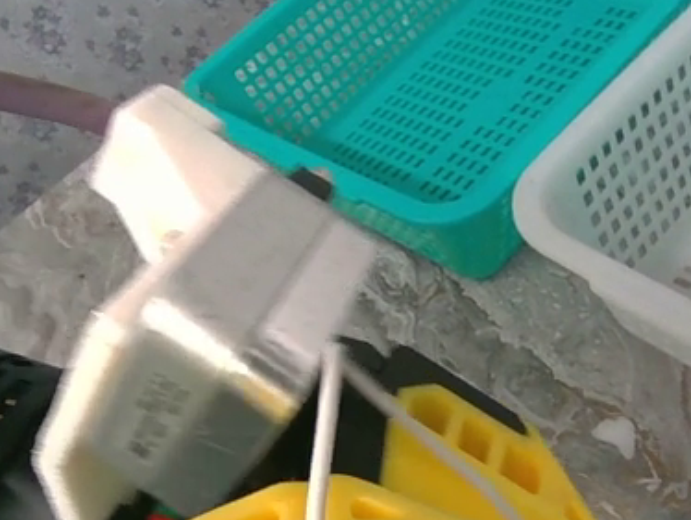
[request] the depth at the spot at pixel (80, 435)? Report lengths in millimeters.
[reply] 105 millimeters
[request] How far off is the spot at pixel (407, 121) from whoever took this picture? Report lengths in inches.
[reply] 21.7 inches
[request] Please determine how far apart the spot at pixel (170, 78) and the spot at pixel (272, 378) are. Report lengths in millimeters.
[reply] 737 millimeters
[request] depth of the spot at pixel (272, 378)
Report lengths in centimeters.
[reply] 9.4 centimeters
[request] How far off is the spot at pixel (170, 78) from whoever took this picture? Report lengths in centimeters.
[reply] 77.6 centimeters
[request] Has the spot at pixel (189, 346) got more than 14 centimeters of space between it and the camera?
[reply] no
